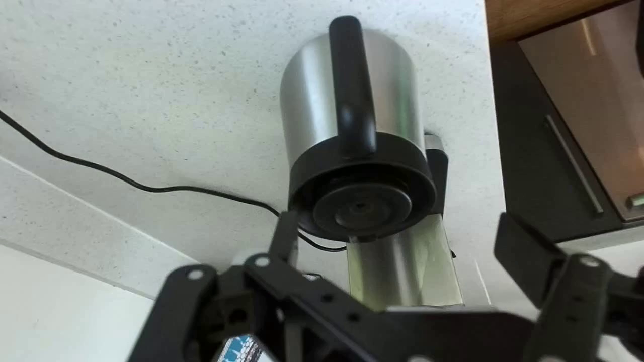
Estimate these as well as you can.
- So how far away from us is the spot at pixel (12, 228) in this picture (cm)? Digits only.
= 50.8
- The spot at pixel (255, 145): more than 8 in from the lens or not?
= Yes
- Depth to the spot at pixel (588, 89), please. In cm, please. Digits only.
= 107.3
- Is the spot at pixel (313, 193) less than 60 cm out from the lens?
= Yes
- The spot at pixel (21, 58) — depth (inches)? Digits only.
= 15.2
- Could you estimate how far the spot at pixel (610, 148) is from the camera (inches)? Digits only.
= 37.7
